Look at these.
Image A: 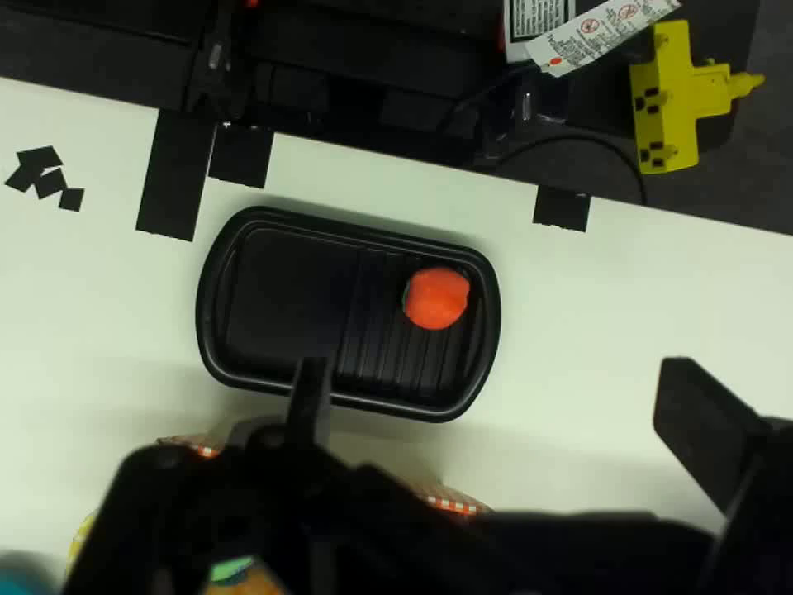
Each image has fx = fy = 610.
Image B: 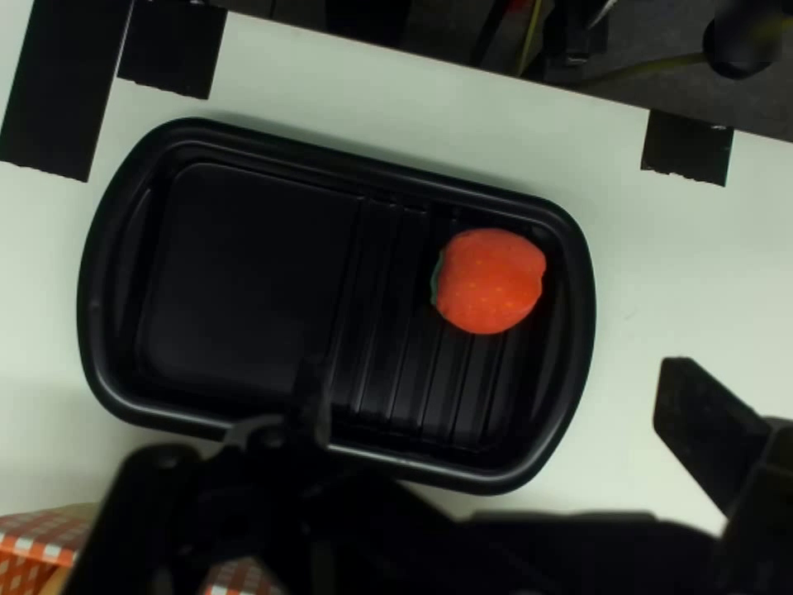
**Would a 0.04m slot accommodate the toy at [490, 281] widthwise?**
No

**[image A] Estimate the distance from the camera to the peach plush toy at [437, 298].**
0.49m

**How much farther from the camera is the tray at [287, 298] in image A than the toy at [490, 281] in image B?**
0.26m

